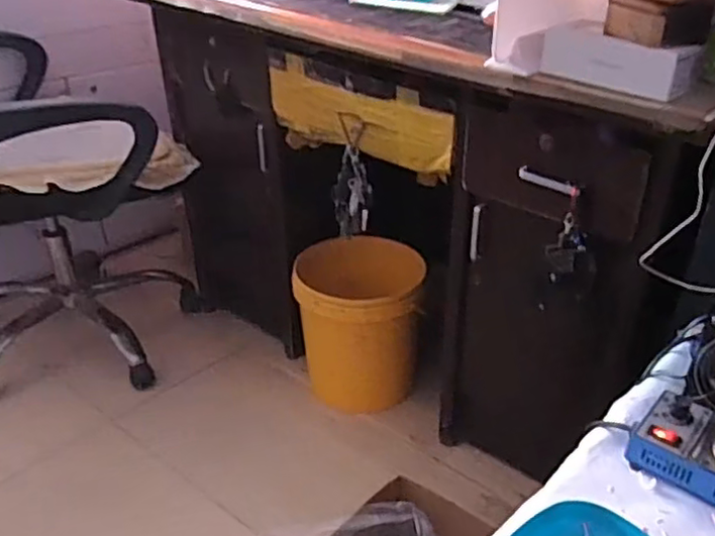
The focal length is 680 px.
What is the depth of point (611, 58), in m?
0.798
